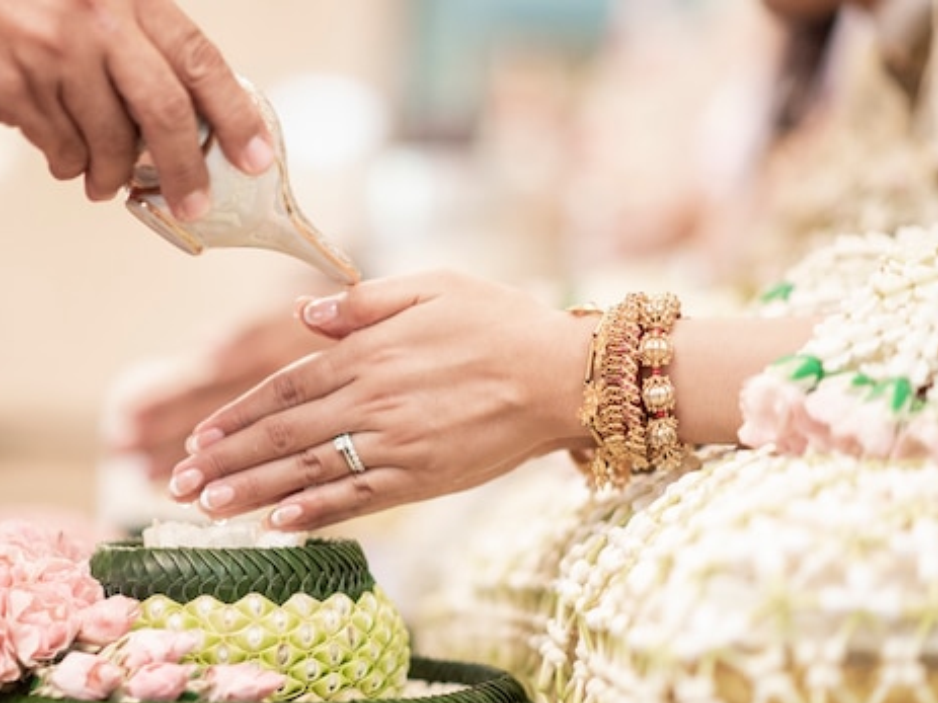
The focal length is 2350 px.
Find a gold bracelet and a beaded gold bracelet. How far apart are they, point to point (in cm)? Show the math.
Gold bracelet: pixel (614, 396), depth ≈ 89.6 cm
Beaded gold bracelet: pixel (631, 392), depth ≈ 89.6 cm
Offset across the image ≈ 0.6 cm
Depth offset = 89.6 - 89.6 = 0.0 cm
Straight-line distance = √(offset across the image² + depth offset²) = √(0.6² + 0.0²) = 0.6 cm
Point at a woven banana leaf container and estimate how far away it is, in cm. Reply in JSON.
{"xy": [270, 612], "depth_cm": 82.3}
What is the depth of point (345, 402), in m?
0.920
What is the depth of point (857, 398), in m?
0.814
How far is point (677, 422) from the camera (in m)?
0.896
